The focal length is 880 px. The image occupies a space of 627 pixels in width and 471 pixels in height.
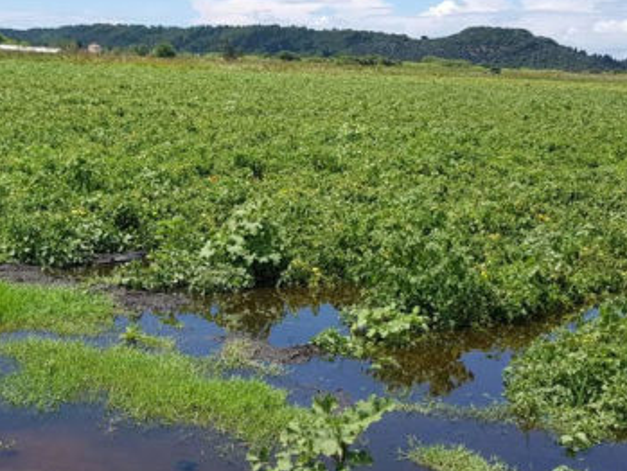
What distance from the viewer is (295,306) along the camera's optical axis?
45.3ft

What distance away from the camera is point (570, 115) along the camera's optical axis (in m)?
44.4

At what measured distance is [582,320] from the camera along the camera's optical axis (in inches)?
536

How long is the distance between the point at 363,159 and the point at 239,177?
4625mm

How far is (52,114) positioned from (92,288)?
1969 cm

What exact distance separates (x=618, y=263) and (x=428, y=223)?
3304mm

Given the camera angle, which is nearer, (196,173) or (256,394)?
(256,394)

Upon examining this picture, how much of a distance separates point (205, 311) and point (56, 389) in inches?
150

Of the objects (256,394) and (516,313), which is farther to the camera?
(516,313)

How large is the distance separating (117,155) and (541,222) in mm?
10545

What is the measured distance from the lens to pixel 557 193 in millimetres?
22328

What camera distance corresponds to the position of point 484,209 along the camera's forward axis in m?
18.7

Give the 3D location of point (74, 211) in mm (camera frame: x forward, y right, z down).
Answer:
(15863, -4396, -459)

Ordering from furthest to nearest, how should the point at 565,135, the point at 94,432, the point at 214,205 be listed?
1. the point at 565,135
2. the point at 214,205
3. the point at 94,432

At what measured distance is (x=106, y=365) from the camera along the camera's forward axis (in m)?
10.2

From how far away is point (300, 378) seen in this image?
35.6 feet

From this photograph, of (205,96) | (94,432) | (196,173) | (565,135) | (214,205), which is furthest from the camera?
(205,96)

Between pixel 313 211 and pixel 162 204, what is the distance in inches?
118

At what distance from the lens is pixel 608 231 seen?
18.5 metres

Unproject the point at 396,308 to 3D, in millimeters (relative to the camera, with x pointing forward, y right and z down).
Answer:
(12554, 1115, 1018)

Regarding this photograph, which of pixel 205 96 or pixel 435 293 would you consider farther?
pixel 205 96

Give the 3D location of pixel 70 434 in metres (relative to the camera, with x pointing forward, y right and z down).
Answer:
(8.61, -2.44, 2.01)

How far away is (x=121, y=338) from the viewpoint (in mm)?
11349
